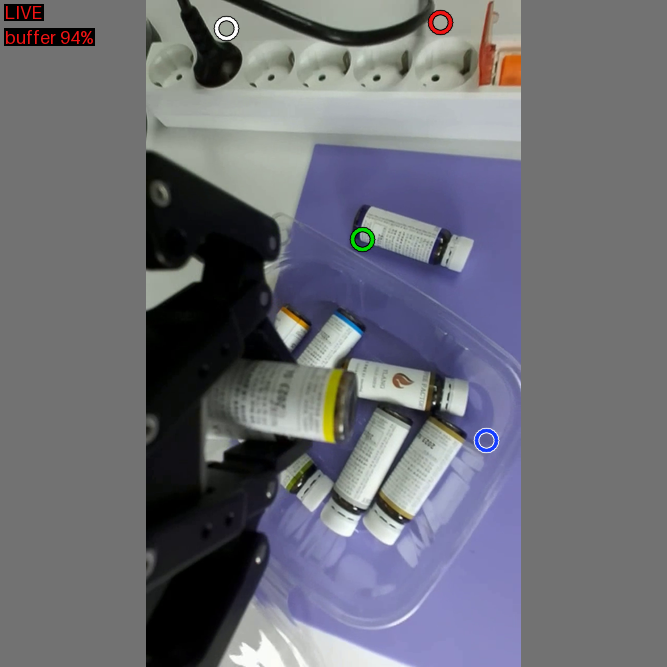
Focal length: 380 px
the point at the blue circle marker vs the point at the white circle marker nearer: the point at the blue circle marker
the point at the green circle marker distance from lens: 26.6 centimetres
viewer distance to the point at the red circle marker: 30.5 centimetres
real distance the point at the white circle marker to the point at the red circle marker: 19.0 centimetres
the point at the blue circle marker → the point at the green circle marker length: 15.4 centimetres
